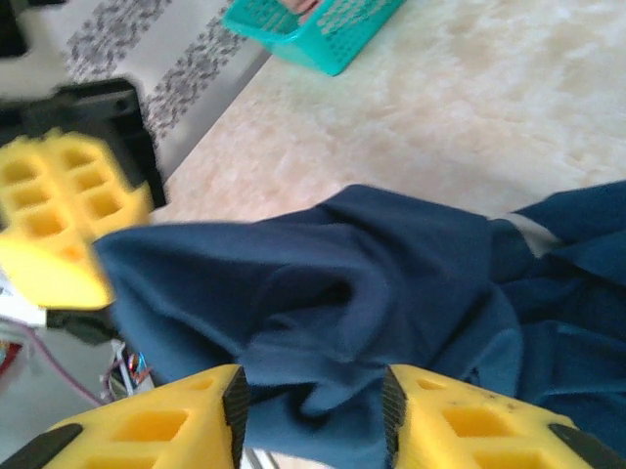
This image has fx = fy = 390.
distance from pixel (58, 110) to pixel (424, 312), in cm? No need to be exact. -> 18 cm.
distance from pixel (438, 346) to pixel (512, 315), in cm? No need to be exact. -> 5 cm.
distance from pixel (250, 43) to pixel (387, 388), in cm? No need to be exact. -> 77 cm.
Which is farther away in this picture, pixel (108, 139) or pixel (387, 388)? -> Pixel (108, 139).
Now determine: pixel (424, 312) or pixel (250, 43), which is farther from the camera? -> Pixel (250, 43).
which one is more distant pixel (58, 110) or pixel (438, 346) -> Pixel (438, 346).
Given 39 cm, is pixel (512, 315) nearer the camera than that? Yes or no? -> Yes.
